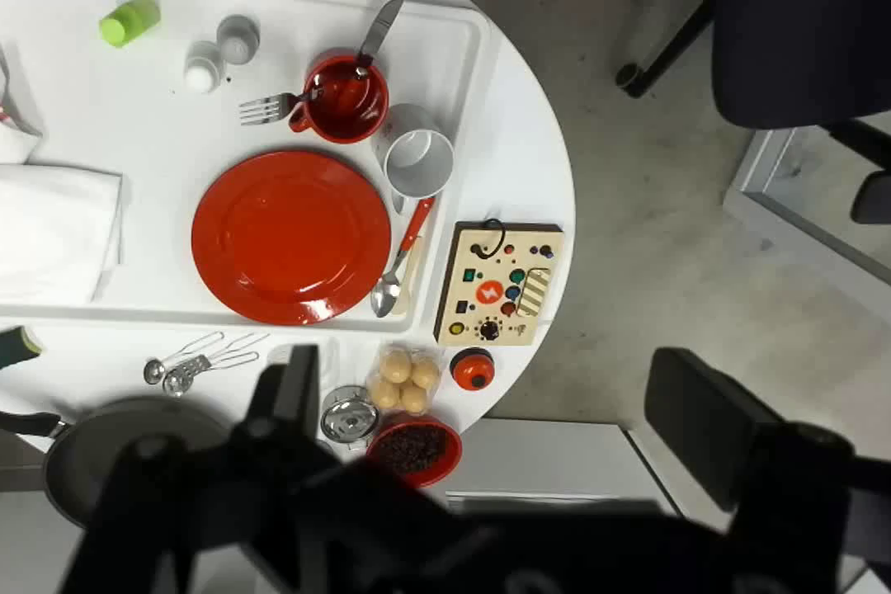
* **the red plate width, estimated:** 0.251 meters
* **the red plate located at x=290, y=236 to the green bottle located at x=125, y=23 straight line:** 0.319 meters
